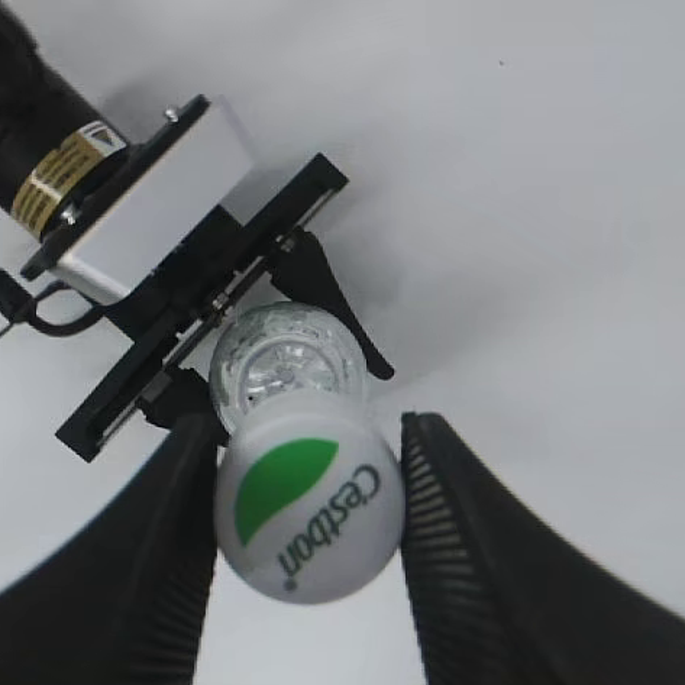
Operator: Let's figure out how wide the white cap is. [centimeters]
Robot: The white cap: about 2.9 centimeters.
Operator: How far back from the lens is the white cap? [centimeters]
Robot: Approximately 10.8 centimeters.
